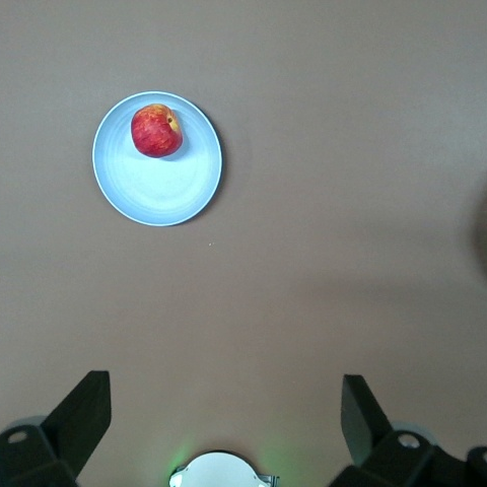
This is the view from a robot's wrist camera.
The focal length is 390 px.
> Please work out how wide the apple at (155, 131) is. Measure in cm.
6.5 centimeters
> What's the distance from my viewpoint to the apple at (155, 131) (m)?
0.504 meters
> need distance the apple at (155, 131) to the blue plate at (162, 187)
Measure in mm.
127 millimeters
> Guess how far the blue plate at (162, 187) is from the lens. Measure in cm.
61.9 centimeters
